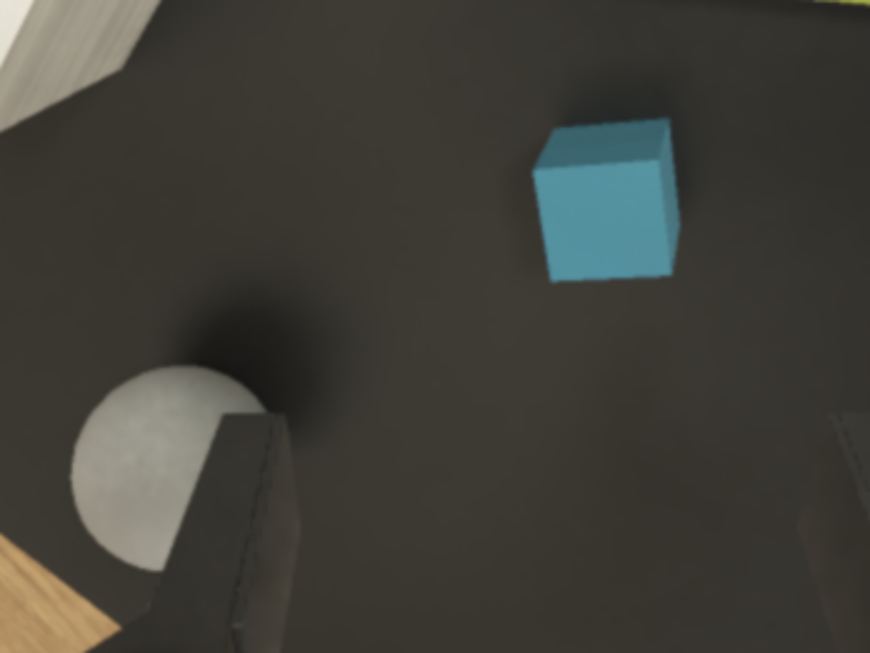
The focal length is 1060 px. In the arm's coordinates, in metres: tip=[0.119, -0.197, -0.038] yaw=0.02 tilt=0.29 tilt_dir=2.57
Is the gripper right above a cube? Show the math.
Cube: pixel (608, 201)
Going straight down, the gripper lands at: (610, 270)
Error right in the picture ~ -0.002 m
Error up in the picture ~ 0.012 m
Picture right, in the arm's axes = (cos(yaw), sin(yaw)) = (cos(0.02), sin(0.02)) = (1.000, 0.020)
Picture up, in the arm's axes = (-sin(yaw), cos(yaw)) = (-0.020, 1.000)
Move = error right * picture right + error up * picture up = -0.002 * (1.000, 0.020) + 0.012 * (-0.020, 1.000) = (-0.002, 0.012) m
Target = tip + move = (0.119, -0.197) + (-0.002, 0.012) = (0.117, -0.185) m
Distance to move = sqrt((-0.002)**2 + 0.012**2) = 0.012 m
Lined up (within 0.02 m)? 0.012 < 0.02, so yes
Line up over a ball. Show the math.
Ball: pixel (151, 456)
Going straight down, the gripper lands at: (610, 270)
Error right in the picture ~ -0.080 m
Error up in the picture ~ -0.041 m
Picture right, in the arm's axes = (cos(yaw), sin(yaw)) = (cos(0.02), sin(0.02)) = (1.000, 0.020)
Picture up, in the arm's axes = (-sin(yaw), cos(yaw)) = (-0.020, 1.000)
Move = error right * picture right + error up * picture up = -0.080 * (1.000, 0.020) + (-0.041) * (-0.020, 1.000) = (-0.079, -0.043) m
Target = tip + move = (0.119, -0.197) + (-0.079, -0.043) = (0.040, -0.240) m
Distance to move = sqrt((-0.079)**2 + (-0.043)**2) = 0.090 m
Lined up before moving (within 0.02 m)? 0.090 >= 0.02, so no
